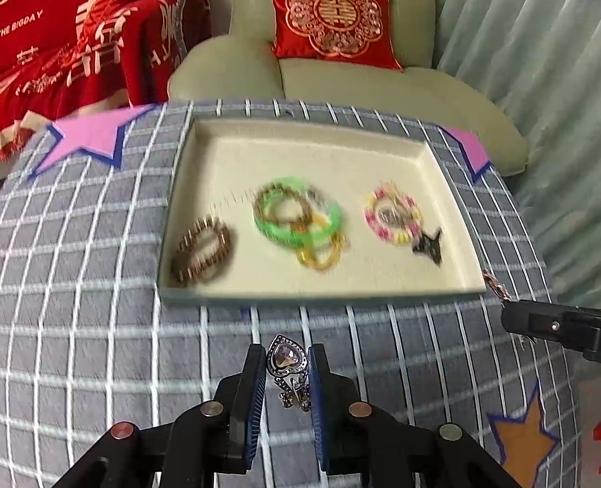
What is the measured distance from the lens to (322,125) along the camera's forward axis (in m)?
0.302

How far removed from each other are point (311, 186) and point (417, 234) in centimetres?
11.9

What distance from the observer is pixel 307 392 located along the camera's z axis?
0.111 m

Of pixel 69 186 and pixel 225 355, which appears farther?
pixel 69 186

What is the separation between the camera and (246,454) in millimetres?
56

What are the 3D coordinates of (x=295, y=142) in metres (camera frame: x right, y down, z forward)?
(-0.004, -0.115, 0.319)

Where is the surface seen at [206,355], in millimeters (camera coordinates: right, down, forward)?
(-68, 79, 193)

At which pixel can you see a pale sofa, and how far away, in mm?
[380,85], 691 mm

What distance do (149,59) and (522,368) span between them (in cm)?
89.9

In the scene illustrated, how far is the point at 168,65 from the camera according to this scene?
586mm

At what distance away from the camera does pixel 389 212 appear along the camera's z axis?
29.6cm

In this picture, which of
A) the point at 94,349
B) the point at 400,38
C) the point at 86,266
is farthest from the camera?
the point at 400,38

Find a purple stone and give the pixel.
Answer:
[287,360]

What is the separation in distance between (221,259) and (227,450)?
0.186 meters

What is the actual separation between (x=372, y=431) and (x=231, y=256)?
0.641 feet

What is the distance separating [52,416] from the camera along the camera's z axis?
13.7 cm

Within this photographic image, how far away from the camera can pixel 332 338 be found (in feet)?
0.714

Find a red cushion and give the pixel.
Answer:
[332,18]

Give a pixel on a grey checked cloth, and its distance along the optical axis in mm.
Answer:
(69, 309), 187 mm

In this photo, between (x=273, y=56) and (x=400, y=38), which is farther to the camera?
(x=400, y=38)

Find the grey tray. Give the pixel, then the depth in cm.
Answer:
(313, 296), 22.9 cm

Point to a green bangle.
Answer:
(296, 218)

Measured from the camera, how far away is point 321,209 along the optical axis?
10.99 inches
